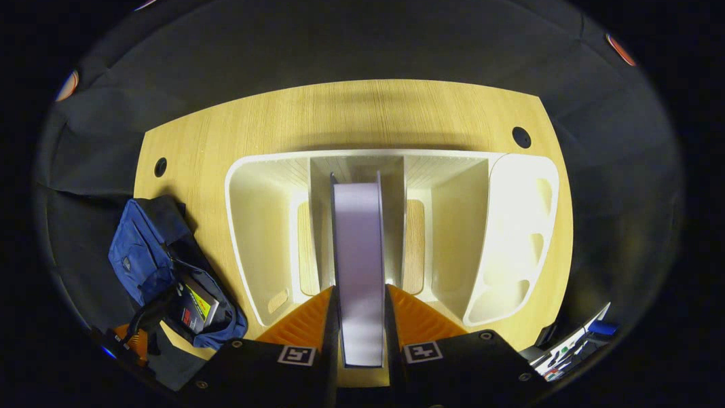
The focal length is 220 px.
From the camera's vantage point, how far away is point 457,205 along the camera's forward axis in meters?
0.268

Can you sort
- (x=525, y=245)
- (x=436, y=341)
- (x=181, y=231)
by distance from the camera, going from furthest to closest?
(x=181, y=231) → (x=525, y=245) → (x=436, y=341)

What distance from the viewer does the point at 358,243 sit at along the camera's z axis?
125 millimetres

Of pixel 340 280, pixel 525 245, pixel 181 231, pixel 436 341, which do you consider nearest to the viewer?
pixel 436 341

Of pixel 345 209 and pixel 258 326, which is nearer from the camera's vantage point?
pixel 345 209

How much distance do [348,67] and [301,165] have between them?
0.249 meters

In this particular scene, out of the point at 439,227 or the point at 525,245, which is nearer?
the point at 525,245

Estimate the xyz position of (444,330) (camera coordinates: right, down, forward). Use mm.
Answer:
(40, 68, 82)

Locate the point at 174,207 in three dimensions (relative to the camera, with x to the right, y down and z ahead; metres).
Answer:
(-0.397, 0.012, 0.338)

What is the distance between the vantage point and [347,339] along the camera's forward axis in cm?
11.9

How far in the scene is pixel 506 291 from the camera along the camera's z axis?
20.9cm

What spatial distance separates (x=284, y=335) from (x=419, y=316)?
70 mm

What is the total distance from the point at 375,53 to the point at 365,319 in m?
0.365

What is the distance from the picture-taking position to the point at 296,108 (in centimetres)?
37.5

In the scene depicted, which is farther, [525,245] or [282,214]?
[282,214]

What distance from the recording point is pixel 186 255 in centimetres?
30.6

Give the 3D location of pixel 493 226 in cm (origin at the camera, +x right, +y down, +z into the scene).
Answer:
(13.4, 2.7, 19.5)

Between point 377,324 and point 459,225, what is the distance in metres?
0.192

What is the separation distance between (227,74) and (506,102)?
571 millimetres

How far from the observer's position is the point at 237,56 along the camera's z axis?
20.2cm

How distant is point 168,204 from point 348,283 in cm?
45.0

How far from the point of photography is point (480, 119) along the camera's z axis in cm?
37.1

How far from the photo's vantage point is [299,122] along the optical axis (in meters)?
0.374
